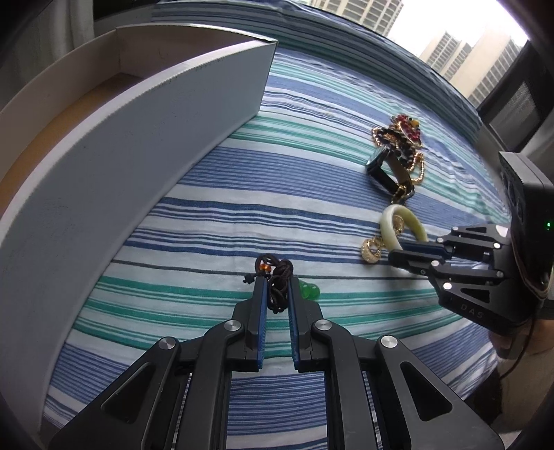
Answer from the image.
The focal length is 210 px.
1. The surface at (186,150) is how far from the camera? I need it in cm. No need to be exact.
16cm
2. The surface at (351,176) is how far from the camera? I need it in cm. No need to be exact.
23cm
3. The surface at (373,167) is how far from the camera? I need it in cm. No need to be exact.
22cm
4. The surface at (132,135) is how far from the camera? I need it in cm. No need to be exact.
9cm
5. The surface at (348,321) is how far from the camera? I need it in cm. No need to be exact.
15cm
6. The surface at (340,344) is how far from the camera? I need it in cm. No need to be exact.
6cm
